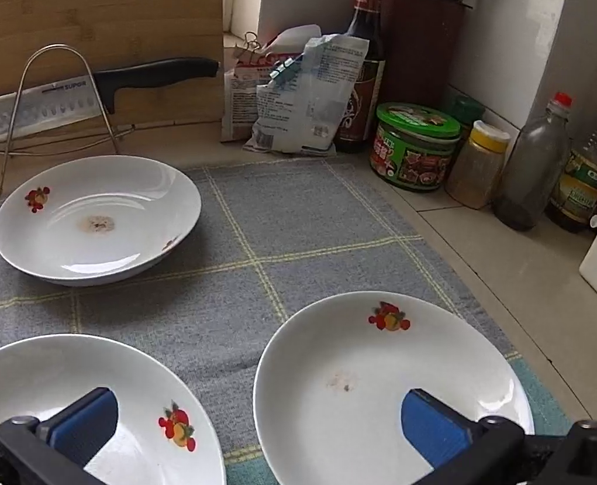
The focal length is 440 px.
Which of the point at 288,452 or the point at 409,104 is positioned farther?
the point at 409,104

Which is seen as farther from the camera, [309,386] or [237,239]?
[237,239]

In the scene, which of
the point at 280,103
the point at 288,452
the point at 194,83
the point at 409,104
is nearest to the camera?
the point at 288,452

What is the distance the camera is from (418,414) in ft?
0.406

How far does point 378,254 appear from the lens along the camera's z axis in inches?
15.50

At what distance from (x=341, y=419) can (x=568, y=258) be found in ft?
1.275

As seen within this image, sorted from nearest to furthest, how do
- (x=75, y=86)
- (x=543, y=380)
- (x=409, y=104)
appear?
(x=543, y=380), (x=75, y=86), (x=409, y=104)

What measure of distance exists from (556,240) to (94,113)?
1.845 feet

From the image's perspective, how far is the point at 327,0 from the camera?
1.719 ft

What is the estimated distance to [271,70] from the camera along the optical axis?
517 millimetres

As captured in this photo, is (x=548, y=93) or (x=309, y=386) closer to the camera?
(x=309, y=386)

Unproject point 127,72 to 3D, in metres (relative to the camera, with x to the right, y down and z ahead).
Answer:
(-0.167, -0.175, 0.391)

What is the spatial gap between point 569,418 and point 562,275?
20.3 cm

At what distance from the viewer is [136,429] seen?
0.218 metres

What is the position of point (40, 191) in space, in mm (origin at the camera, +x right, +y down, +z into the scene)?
(-242, -54, 360)

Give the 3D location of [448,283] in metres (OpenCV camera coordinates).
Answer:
(0.135, 0.034, 0.375)

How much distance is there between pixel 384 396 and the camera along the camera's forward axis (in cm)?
26.7

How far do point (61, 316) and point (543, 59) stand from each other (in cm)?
55.0

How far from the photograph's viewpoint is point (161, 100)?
0.431 m

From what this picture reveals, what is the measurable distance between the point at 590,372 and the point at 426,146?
293 mm

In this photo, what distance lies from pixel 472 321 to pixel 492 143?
0.228 metres

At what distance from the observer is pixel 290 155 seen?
20.51 inches

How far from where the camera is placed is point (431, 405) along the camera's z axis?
12.1 centimetres
